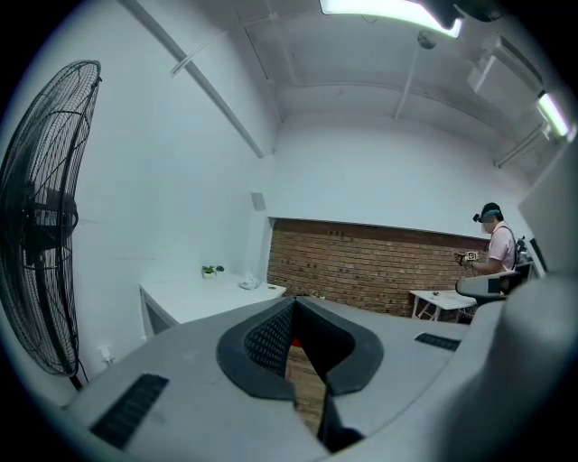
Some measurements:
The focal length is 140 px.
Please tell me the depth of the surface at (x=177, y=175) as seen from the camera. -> Its depth is about 25.1 inches.
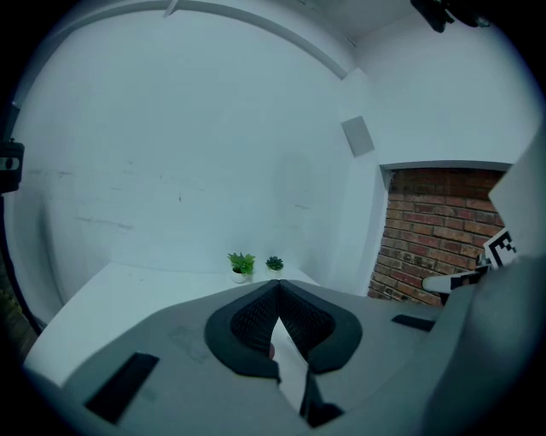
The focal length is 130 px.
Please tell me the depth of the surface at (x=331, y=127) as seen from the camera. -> Its depth is about 22.8 inches.
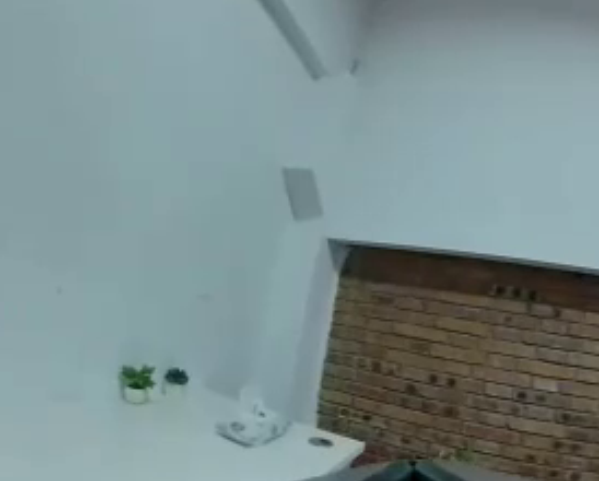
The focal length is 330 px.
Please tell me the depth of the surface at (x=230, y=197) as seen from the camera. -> Its depth is about 44.6 inches.
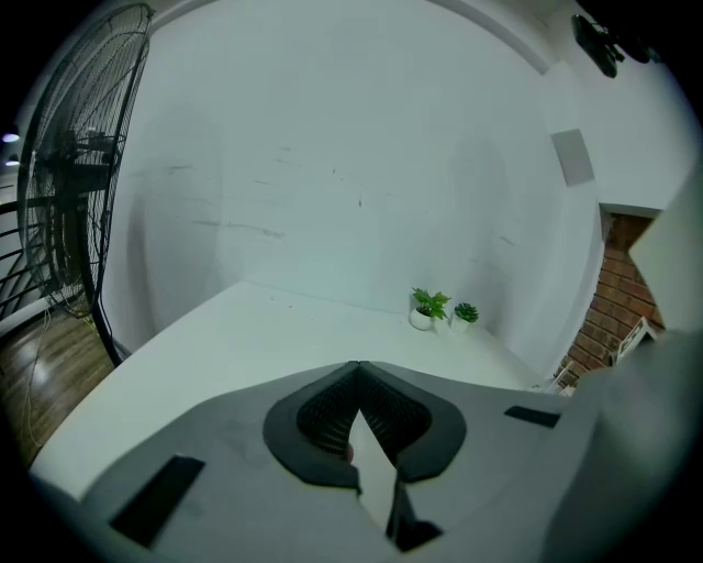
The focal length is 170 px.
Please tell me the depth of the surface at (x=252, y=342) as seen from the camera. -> Its depth is about 8.5 inches.
